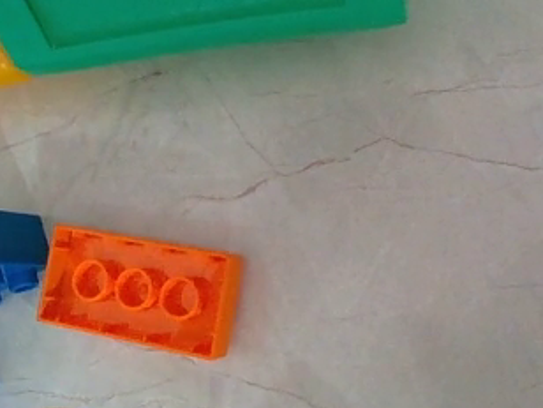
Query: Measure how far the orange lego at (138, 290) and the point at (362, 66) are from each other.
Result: 3.9 inches
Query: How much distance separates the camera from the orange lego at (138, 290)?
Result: 8.9 inches
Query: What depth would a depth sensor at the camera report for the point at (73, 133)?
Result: 9.8 inches
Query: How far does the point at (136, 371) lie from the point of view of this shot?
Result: 9.1 inches
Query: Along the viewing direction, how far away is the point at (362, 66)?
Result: 8.4 inches
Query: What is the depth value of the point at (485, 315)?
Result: 7.6 inches
